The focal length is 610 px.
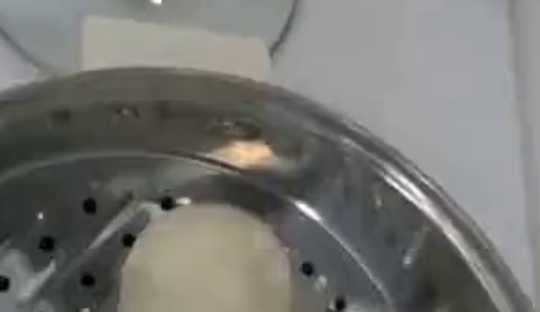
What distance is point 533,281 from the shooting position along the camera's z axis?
529 mm

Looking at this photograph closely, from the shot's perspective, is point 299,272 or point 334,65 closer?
point 299,272

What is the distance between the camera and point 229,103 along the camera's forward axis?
22.0cm

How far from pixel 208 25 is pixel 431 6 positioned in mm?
222

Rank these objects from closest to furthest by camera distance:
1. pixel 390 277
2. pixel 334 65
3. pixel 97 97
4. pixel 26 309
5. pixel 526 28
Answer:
pixel 97 97
pixel 26 309
pixel 390 277
pixel 334 65
pixel 526 28

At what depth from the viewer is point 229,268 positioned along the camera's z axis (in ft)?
0.728

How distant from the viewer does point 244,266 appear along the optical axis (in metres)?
0.224

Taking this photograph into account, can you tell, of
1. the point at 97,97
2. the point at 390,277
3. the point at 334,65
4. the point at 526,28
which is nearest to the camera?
the point at 97,97

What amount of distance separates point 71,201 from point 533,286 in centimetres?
41.6

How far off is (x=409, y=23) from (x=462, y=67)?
0.063m

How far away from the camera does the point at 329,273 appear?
278 millimetres

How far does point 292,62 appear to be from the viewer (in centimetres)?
50.5

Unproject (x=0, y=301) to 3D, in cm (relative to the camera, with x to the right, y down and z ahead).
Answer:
(-10.9, 5.9, 22.9)

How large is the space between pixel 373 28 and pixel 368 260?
1.059 feet

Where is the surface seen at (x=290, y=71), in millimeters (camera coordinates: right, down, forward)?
(14, -68, 502)

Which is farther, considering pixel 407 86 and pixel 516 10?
pixel 516 10

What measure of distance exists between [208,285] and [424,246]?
87 millimetres

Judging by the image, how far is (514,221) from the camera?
21.27 inches

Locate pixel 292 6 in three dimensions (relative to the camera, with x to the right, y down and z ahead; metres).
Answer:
(0.016, -0.125, 0.522)

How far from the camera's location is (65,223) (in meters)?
0.250

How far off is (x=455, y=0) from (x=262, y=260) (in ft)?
1.472

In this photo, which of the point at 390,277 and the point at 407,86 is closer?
the point at 390,277

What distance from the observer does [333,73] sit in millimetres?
518
